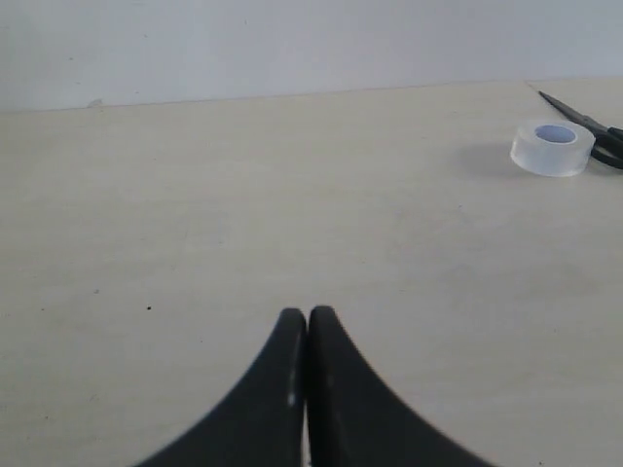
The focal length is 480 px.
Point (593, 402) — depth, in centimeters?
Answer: 28.5 centimeters
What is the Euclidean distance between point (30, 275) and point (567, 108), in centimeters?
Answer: 61.3 centimeters
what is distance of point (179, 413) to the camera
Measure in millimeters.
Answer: 287 millimeters
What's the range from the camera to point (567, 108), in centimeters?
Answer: 60.5 centimeters
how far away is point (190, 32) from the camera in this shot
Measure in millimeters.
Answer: 603 millimeters
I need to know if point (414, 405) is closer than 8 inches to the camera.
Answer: no
